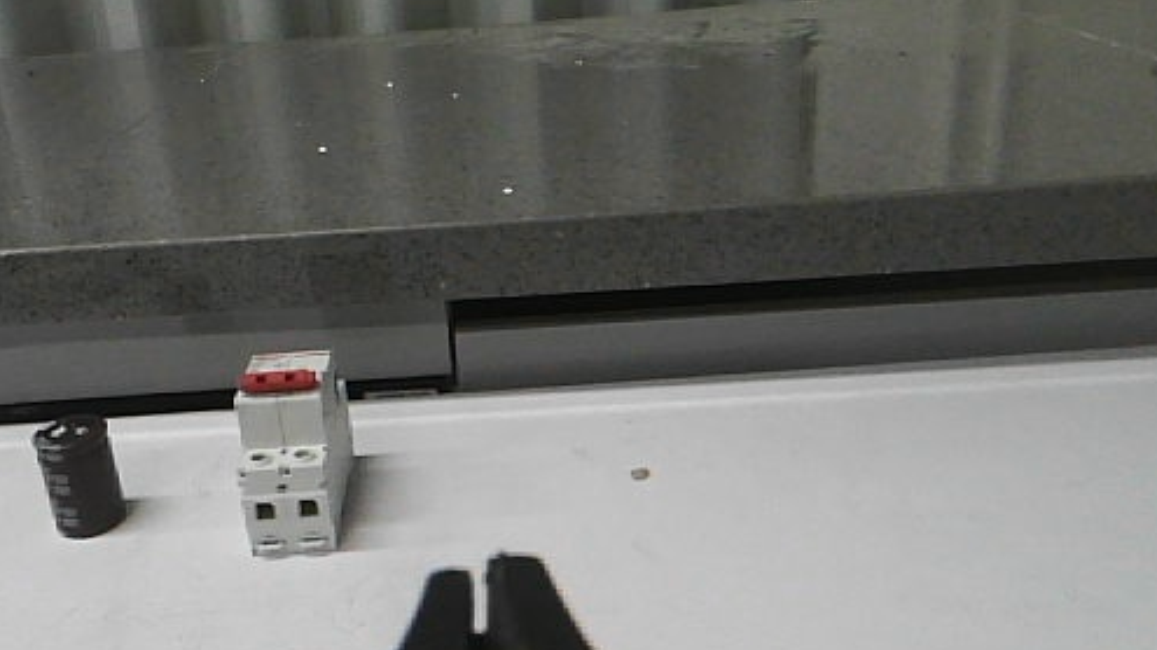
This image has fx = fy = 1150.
Prompt: What depth does the camera see the small dark cylinder seen at (73, 447) at (cm)? Use a full sentence.
Response: Seen from the camera, the small dark cylinder seen at (73, 447) lies at a depth of 48.1 cm.

